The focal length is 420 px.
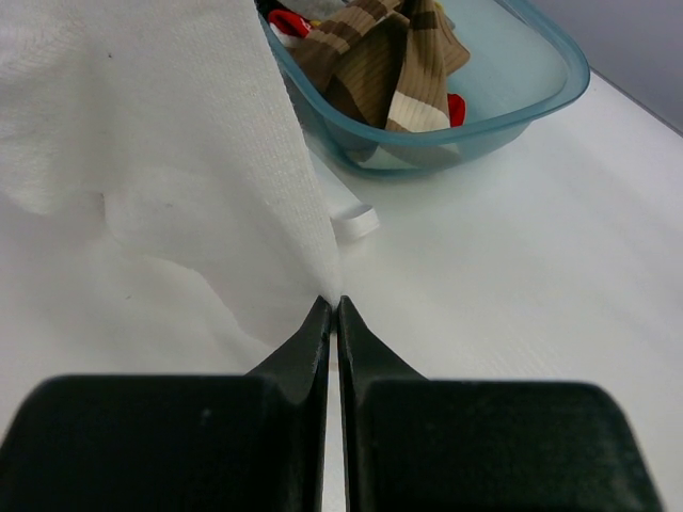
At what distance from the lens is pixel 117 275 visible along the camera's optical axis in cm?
25.7

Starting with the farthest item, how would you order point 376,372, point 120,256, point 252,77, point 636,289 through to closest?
point 636,289
point 120,256
point 252,77
point 376,372

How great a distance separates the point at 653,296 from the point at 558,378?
134 mm

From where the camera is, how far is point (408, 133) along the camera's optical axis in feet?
0.888

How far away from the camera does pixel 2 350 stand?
0.221 m

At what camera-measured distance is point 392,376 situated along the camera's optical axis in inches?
3.04

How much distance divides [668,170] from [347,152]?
0.372 metres

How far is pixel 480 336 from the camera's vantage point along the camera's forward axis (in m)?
0.286

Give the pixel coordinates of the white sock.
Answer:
(160, 139)

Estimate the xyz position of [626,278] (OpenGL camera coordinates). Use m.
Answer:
(0.237, -0.017, -0.345)

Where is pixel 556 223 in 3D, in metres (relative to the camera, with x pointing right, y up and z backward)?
(0.187, 0.031, -0.364)

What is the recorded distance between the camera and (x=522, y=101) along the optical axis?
14.88 inches

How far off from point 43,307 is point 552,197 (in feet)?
1.313

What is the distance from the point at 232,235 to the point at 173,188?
0.031 meters

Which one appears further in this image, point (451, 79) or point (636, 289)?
point (451, 79)

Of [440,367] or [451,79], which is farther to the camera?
[451,79]

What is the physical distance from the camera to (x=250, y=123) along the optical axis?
11.9cm

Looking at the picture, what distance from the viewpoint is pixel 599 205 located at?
0.390m
